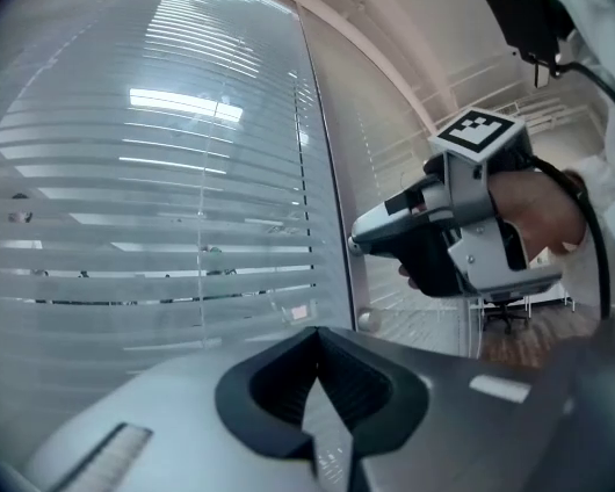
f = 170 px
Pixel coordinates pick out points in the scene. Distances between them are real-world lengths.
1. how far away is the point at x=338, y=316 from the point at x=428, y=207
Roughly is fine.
Approximately 14 centimeters.
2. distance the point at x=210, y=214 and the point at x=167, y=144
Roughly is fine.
Approximately 8 centimeters.
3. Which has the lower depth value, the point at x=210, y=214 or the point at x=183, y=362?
The point at x=183, y=362.
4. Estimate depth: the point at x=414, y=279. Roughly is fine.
Approximately 16 centimeters.
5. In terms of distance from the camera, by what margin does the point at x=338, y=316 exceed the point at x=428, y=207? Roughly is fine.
Approximately 7 centimeters.
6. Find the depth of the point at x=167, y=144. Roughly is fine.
Approximately 12 centimeters.
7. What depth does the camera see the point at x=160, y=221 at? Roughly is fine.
Approximately 12 centimeters.
